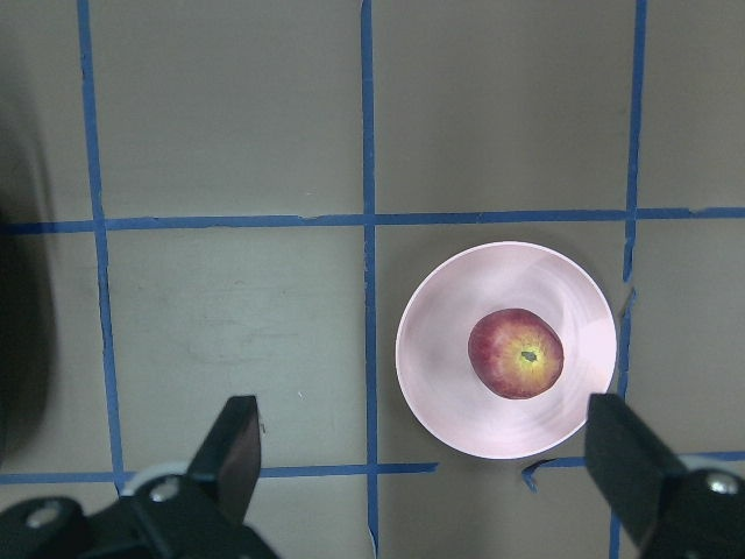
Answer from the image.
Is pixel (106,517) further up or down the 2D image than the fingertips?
down
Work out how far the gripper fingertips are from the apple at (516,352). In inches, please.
11.4
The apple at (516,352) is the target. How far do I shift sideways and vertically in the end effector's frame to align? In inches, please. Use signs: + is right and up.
[3.5, -3.0]
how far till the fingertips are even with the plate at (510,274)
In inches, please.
13.3
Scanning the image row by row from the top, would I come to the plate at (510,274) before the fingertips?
yes
